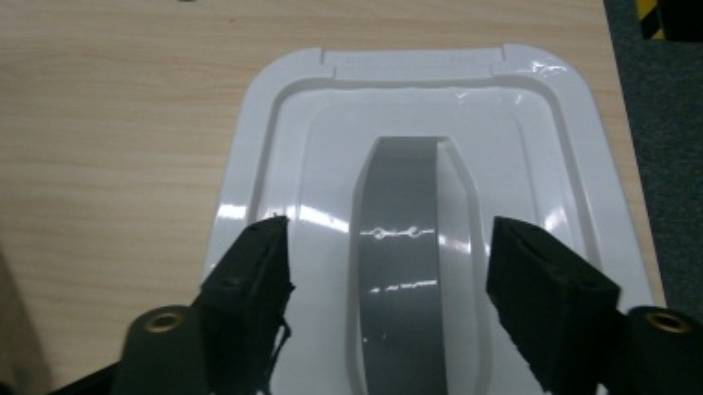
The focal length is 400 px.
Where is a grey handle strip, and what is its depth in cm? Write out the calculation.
Position in the image: (405, 275)
Opposite edges: (358, 288), (438, 284)
Size in pixels = √((438 - 358)² + (288 - 284)²) = 80 px
Physical size ≈ 2.3 cm
Distance from the camera = focal length × physical size / size in pixels = 400 × 2.3 / 80 = 11.5 cm
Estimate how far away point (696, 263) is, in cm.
84.1
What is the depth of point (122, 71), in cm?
23.1
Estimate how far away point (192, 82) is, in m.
0.22
